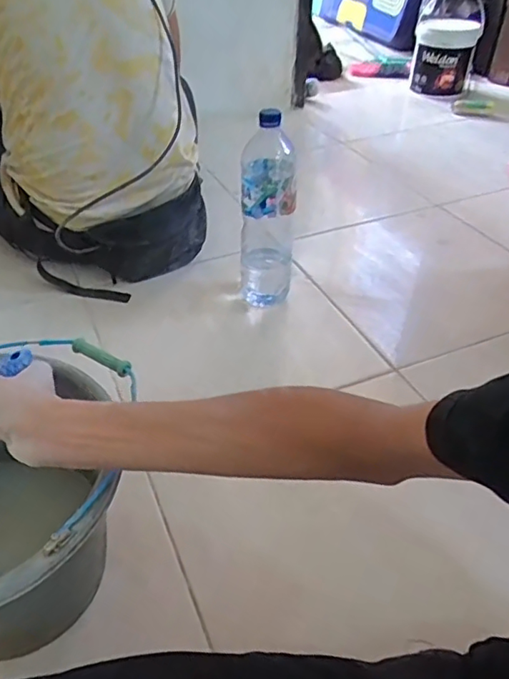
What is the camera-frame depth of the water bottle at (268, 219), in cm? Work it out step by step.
Edges: (268, 107), (268, 307)
Real span parallel to the image plane ~ 32.8 cm
Span in pixels = 307 - 107 = 200 px
Focal length ~ 540 px
Depth = focal length * real span / span in pixels = 540 * 32.8 / 200 = 88.6 cm
